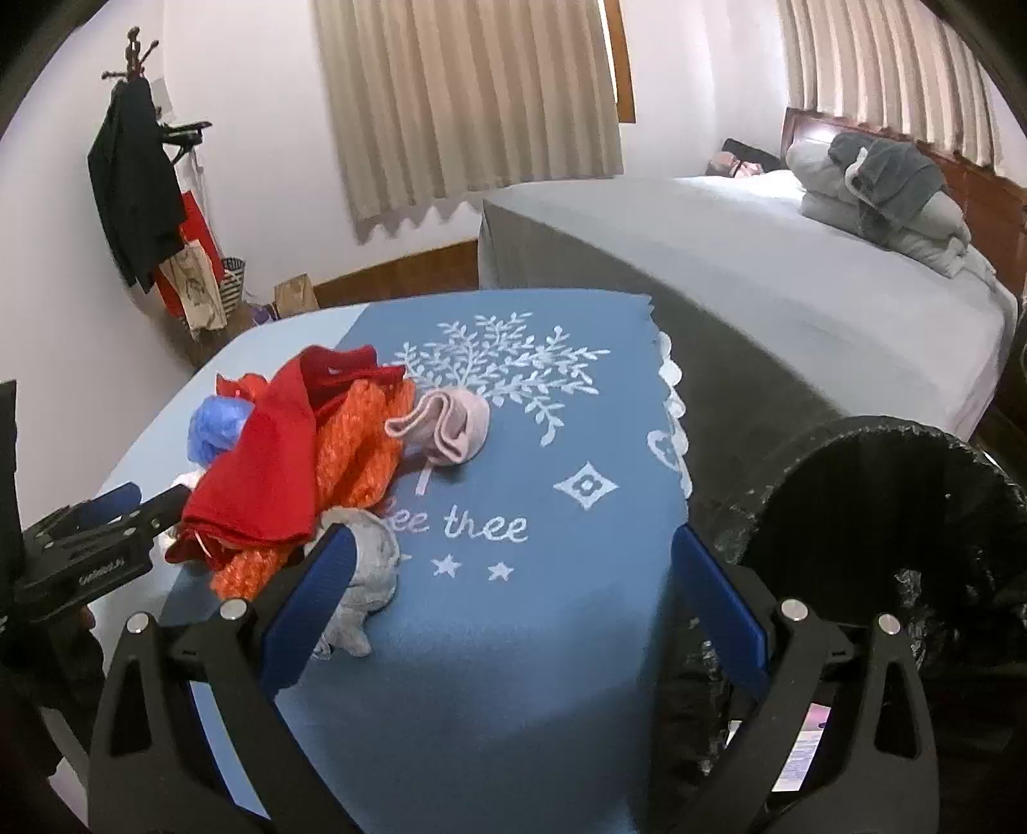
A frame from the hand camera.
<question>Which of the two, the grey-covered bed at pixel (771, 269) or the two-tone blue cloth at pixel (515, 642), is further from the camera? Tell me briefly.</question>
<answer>The grey-covered bed sits farther back.</answer>
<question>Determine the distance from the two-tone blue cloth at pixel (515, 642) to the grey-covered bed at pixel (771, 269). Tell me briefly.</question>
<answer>Somewhere around 68.9 cm.</answer>
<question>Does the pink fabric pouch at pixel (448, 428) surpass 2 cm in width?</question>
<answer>Yes.</answer>
